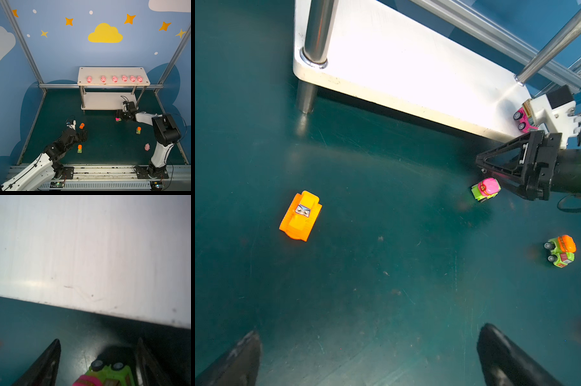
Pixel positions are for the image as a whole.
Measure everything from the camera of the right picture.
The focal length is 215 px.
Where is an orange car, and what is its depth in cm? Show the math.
Pixel: (301, 215)
Opposite edges: (288, 209), (315, 222)
Size in pixels = √((315 - 288)² + (222 - 209)²) = 30 px
Real size ≈ 2.9 cm
Depth = focal length × real size / size in pixels = 215 × 2.9 / 30 = 20.8 cm
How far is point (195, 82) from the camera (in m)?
0.24
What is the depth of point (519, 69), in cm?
56.0
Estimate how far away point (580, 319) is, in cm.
37.8
